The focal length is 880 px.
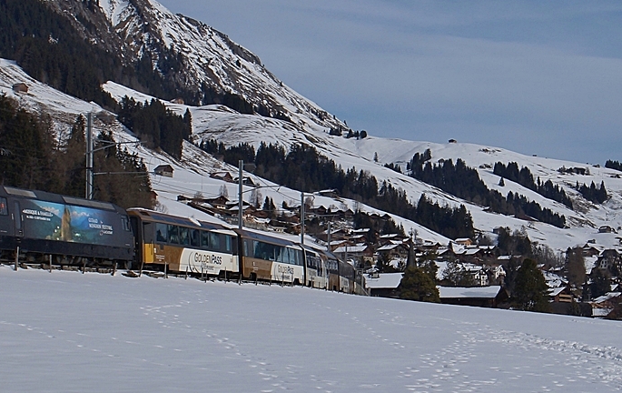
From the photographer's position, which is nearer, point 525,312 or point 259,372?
point 259,372

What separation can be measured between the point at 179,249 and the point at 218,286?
582cm

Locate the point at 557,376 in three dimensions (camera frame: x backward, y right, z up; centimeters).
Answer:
(-1691, 475, -346)

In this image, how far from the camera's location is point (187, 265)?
1834 inches

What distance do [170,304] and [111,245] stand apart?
14.4 metres

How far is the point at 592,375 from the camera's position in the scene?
17.4 m

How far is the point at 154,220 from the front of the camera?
4455 centimetres

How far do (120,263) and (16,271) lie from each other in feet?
38.5

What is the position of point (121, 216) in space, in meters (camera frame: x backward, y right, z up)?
(-42.37, -8.82, -0.87)

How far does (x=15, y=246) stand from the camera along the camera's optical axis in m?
36.0

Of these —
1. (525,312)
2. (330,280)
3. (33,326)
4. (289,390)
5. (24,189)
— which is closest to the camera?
(289,390)

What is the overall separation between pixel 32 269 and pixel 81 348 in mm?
19184

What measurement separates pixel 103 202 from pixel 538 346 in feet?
76.4

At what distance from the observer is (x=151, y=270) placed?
147 feet

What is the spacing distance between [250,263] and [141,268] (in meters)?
9.30

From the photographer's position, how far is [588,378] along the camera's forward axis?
54.9 feet

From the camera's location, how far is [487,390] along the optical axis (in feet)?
46.9

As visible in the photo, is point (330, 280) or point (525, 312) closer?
point (525, 312)

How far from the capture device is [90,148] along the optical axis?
132ft

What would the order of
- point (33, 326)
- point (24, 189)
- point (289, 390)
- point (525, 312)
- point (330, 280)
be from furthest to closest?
point (330, 280) → point (525, 312) → point (24, 189) → point (33, 326) → point (289, 390)

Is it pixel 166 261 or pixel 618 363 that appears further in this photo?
pixel 166 261

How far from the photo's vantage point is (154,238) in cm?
4432

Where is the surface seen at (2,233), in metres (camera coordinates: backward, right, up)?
(-35.39, -11.84, -1.37)
